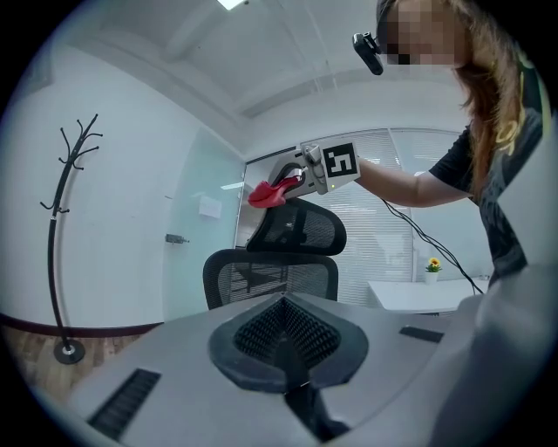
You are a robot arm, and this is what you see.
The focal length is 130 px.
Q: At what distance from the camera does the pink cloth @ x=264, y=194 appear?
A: 10.2 inches
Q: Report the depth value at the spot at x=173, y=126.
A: 39.0 inches
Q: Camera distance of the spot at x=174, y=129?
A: 40.1 inches
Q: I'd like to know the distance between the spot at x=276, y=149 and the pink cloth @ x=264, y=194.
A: 68.8 inches
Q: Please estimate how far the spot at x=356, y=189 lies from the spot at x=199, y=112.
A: 89.4 inches
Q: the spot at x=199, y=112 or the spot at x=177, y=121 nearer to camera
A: the spot at x=177, y=121
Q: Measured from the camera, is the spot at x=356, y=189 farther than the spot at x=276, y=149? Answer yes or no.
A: no
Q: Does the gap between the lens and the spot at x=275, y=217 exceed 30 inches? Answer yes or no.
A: no
